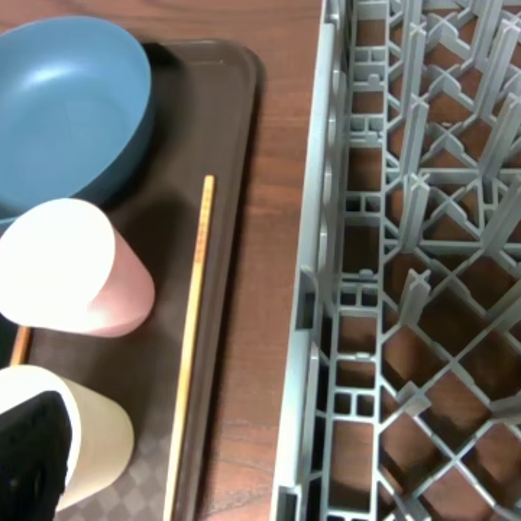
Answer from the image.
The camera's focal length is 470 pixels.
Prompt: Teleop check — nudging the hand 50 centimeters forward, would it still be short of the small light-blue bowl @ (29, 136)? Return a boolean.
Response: False

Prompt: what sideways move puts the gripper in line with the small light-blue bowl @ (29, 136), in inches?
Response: From here, 9.1 inches left.

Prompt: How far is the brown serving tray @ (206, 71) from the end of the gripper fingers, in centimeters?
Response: It's 38.2 centimeters.

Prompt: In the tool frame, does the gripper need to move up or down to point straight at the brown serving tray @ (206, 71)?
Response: You'd move up.

